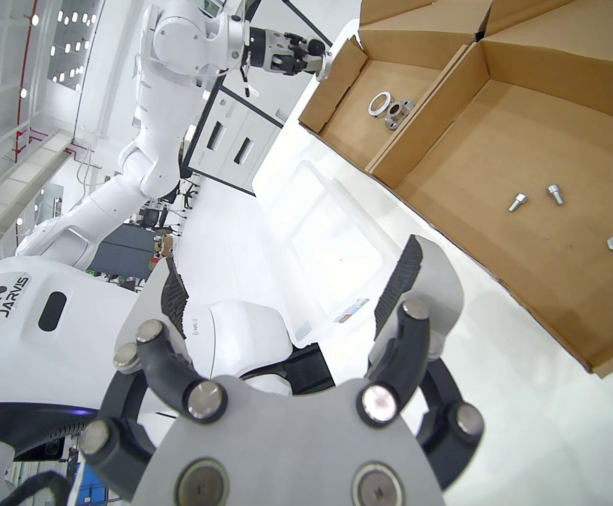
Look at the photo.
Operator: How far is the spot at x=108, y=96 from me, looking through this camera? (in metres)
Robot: 5.24 metres
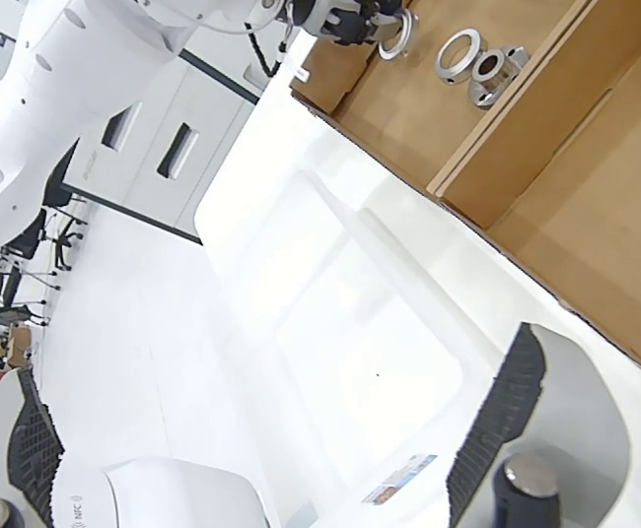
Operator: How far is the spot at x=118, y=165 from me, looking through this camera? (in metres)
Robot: 1.01 metres
